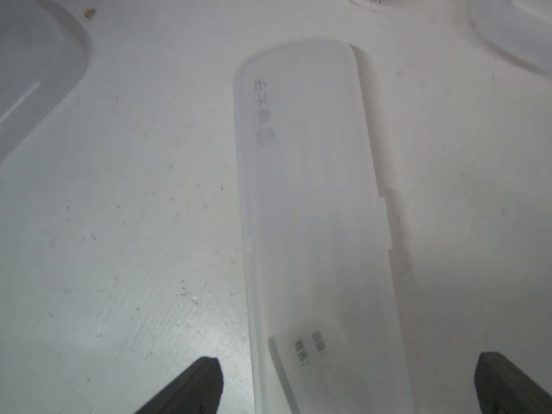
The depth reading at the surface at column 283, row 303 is 15.2 cm.
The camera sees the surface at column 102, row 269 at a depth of 18.5 cm.
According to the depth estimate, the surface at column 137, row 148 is 19.6 cm from the camera.
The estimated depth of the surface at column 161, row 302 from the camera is 17.1 cm.
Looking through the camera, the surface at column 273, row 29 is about 18.6 cm away.
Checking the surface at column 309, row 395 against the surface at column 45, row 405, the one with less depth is the surface at column 309, row 395.
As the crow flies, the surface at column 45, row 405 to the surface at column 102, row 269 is 7.4 cm.
